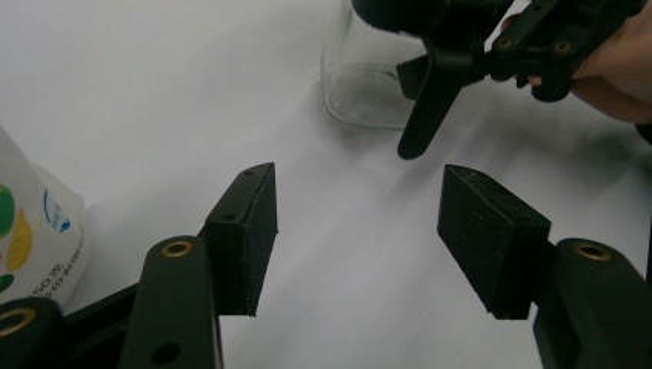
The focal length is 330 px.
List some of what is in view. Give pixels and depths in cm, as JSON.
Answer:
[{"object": "milk carton", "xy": [34, 237], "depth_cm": 10.8}]

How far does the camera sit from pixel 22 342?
0.05 meters

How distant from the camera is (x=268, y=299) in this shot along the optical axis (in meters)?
0.16

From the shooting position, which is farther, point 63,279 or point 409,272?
point 409,272

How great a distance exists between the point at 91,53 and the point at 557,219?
327 millimetres

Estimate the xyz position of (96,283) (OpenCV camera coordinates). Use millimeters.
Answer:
(-102, 44, 147)

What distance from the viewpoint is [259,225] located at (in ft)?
0.28

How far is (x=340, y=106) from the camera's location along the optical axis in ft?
0.76

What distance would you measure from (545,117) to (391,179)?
0.559ft

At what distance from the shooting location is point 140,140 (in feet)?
0.61

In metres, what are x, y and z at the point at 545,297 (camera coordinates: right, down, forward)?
(0.047, 0.024, 0.070)

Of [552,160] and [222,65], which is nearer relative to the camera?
[222,65]

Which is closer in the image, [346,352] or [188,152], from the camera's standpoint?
[346,352]

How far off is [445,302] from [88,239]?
179 mm

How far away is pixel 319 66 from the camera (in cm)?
24.8

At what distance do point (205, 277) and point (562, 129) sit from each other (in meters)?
0.32

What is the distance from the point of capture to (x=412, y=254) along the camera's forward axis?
0.19 m

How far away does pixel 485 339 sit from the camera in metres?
0.18
